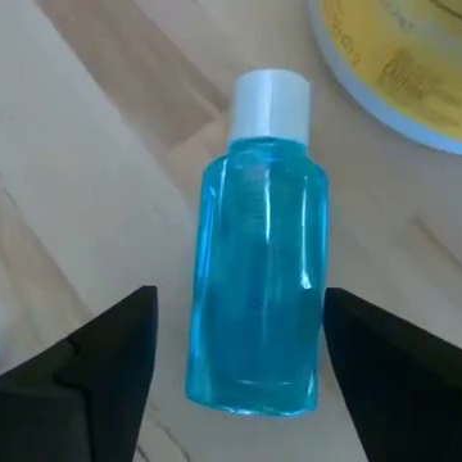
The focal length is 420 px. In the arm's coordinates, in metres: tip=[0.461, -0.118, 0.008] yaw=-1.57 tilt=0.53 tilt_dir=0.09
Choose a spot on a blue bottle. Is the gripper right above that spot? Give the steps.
Blue bottle: pixel (262, 213)
Where the gripper would land: (241, 303)
Gap right in the image ≈ 0.005 m
Gap up in the image ≈ 0.022 m
Image right, in the arm's axes = (cos(yaw), sin(yaw)) = (cos(-1.57), sin(-1.57)) = (0.001, -1.000)
Image up, in the arm's axes = (-sin(yaw), cos(yaw)) = (1.000, 0.001)
Move = gap right * image right + gap up * image up = 0.005 * (0.001, -1.000) + 0.022 * (1.000, 0.001) = (0.022, -0.005) m
Target = tip + move = (0.461, -0.118) + (0.022, -0.005) = (0.483, -0.123) m
Distance to move = sqrt(0.022^2 + (-0.005)^2) = 0.023 m
Lined up (within 0.02 m)? 0.023 >= 0.02, so no
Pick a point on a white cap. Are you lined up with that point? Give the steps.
White cap: pixel (276, 119)
Where the gripper would land: (241, 303)
Gap right in the image ≈ 0.009 m
Gap up in the image ≈ 0.046 m
Image right, in the arm's axes = (cos(yaw), sin(yaw)) = (cos(-1.57), sin(-1.57)) = (0.001, -1.000)
Image up, in the arm's axes = (-sin(yaw), cos(yaw)) = (1.000, 0.001)
Move = gap right * image right + gap up * image up = 0.009 * (0.001, -1.000) + 0.046 * (1.000, 0.001) = (0.046, -0.009) m
Target = tip + move = (0.461, -0.118) + (0.046, -0.009) = (0.507, -0.127) m
Distance to move = sqrt(0.046^2 + (-0.009)^2) = 0.047 m
Lined up (within 0.02 m)? 0.047 >= 0.02, so no
